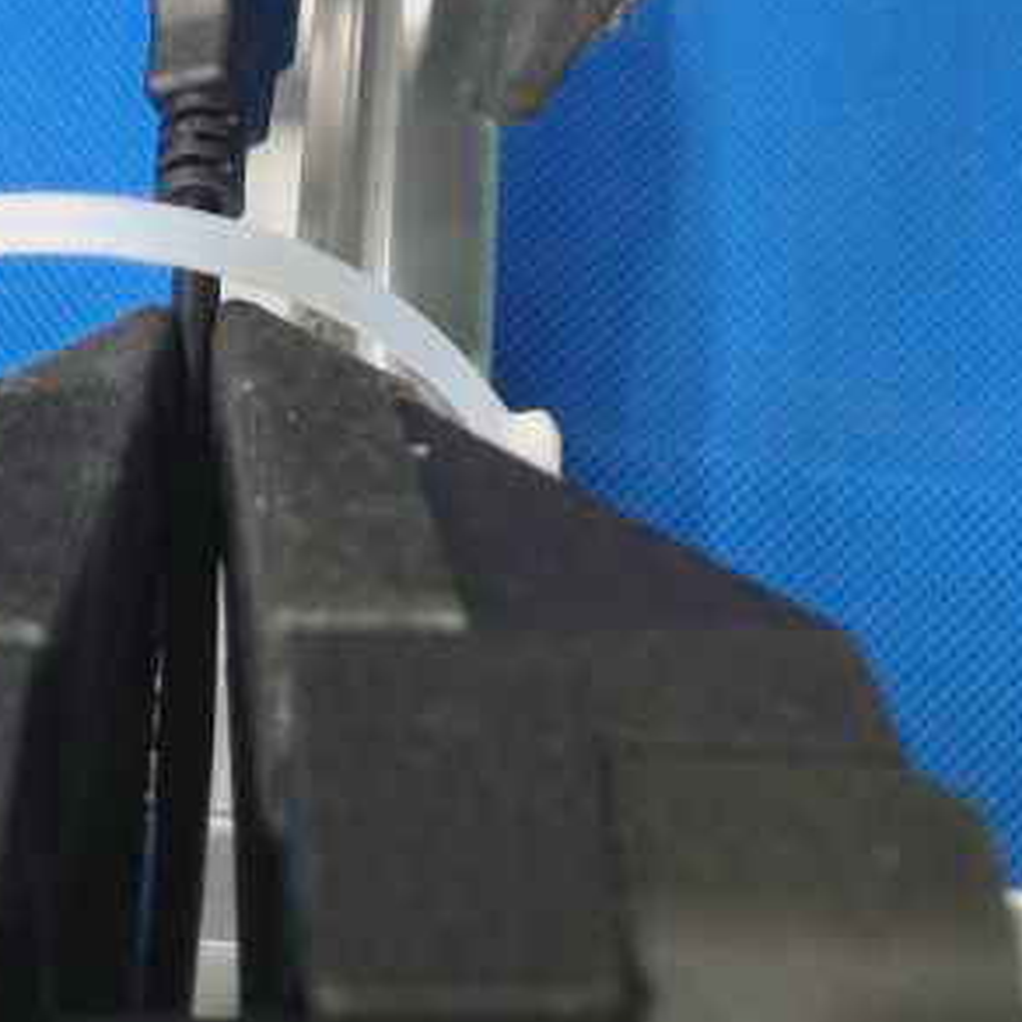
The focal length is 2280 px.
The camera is 22.0 cm above the table.
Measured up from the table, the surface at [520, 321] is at 0.0 cm.
